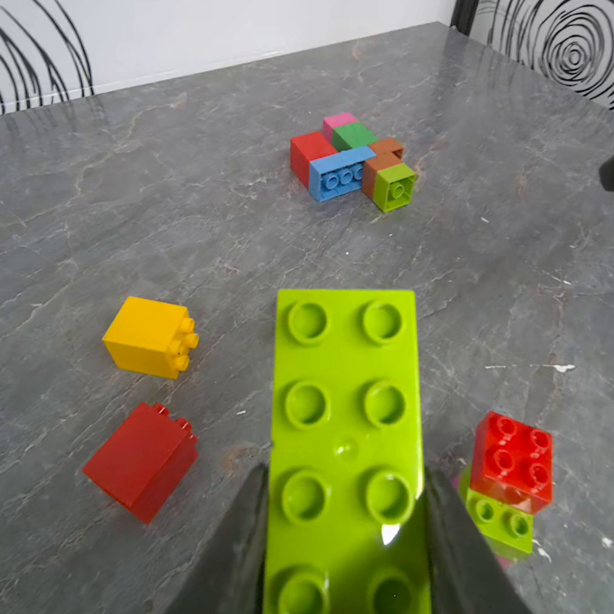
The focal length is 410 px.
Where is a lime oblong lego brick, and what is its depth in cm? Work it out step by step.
Location: (347, 505)
Opposite edges: (271, 460), (422, 460)
Size in pixels = 422 - 271 = 151 px
Real size ~ 3.0 cm
Depth = focal length * real size / size in pixels = 410 * 3.0 / 151 = 8.1 cm
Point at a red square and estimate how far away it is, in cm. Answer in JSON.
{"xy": [513, 447], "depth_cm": 19.5}
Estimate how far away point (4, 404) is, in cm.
24.1
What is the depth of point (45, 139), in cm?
40.8
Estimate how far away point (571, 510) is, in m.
0.235
